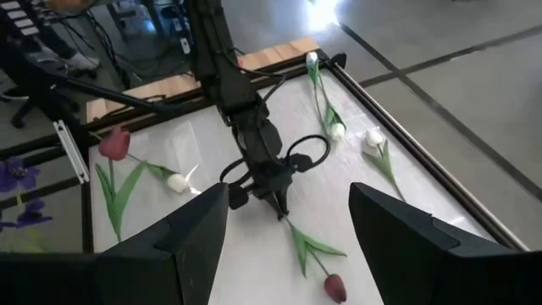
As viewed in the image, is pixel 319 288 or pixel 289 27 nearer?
pixel 319 288

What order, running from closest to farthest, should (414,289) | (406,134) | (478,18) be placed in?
1. (414,289)
2. (406,134)
3. (478,18)

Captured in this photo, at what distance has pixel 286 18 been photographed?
9.169ft

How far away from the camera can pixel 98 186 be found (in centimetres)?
66.9

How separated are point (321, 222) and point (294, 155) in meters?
0.162

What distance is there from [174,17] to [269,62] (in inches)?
70.33

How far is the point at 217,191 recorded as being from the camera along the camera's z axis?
96mm

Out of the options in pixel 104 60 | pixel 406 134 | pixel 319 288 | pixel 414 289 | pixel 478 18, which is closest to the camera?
pixel 414 289

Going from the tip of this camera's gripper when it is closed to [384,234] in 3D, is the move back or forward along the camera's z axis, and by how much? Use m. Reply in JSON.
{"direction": "back", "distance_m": 0.028}

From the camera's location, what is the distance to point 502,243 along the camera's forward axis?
0.526 m

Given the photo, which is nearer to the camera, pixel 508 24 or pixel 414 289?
pixel 414 289

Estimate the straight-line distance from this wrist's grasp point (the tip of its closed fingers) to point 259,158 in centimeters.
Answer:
35.3

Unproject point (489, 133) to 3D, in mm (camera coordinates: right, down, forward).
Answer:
(1441, -117, 1793)

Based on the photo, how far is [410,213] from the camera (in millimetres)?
77

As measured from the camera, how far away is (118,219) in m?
0.398

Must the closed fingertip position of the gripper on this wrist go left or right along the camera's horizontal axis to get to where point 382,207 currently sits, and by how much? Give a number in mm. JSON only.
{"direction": "right", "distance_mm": 23}

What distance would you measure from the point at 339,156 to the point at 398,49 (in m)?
2.115

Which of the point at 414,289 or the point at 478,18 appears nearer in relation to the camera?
the point at 414,289

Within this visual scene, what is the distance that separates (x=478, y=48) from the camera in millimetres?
2346

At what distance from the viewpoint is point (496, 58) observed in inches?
88.14

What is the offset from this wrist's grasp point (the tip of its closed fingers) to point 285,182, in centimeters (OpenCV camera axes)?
(1.8, 3.8, 38.9)

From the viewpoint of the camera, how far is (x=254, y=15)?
286.5 centimetres

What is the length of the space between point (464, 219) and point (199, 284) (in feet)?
2.162

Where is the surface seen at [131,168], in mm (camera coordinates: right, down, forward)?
(-351, 43, 699)

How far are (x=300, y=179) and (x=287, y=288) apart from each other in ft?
0.784

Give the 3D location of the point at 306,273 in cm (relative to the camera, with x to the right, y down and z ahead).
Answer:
(6.9, 22.9, 51.9)

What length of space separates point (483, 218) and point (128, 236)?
2.416 feet
